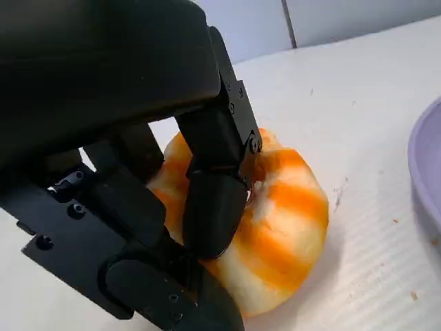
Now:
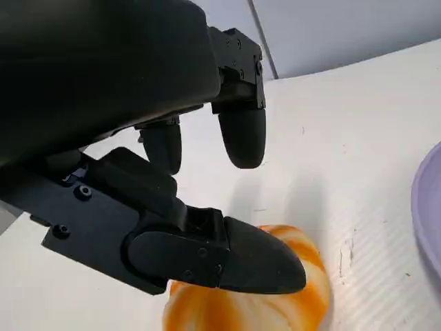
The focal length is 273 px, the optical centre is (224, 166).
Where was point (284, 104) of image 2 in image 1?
[296, 69]
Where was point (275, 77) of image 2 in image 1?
[294, 47]
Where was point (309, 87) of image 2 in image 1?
[325, 54]
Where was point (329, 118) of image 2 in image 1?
[341, 80]
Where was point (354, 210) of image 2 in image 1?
[349, 162]
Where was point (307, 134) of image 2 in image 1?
[314, 95]
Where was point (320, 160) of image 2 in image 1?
[322, 117]
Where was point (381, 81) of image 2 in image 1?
[403, 46]
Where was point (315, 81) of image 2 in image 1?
[332, 49]
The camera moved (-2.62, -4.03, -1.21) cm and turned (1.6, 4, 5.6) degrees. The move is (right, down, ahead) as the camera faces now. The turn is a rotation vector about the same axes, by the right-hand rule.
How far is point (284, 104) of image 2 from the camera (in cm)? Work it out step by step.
In image 1: (296, 69)
Lens distortion: small
Without the rotation = (296, 69) rotated by (-1.6, -4, -5.6) degrees = (266, 73)
Parallax in y = 73 - 104 = -31 px
Pixels from centre = 73 - 166 = -93 px
Depth = (focal length * move down - pixels from centre * move ahead) / parallax = (273 * (-4.03) - (-93) * (-1.21)) / (-31) = (-1100.19 - 112.53) / (-31) = -1212.72 / (-31) = 39.1 cm
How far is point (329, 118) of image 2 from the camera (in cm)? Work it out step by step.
In image 1: (341, 80)
Lens distortion: small
Without the rotation = (341, 80) rotated by (-1.6, -4, -5.6) degrees = (310, 81)
Parallax in y = 81 - 118 = -37 px
Pixels from centre = 81 - 166 = -85 px
Depth = (focal length * move down - pixels from centre * move ahead) / parallax = (273 * (-4.03) - (-85) * (-1.21)) / (-37) = (-1100.19 - 102.85) / (-37) = -1203.04 / (-37) = 32.5 cm
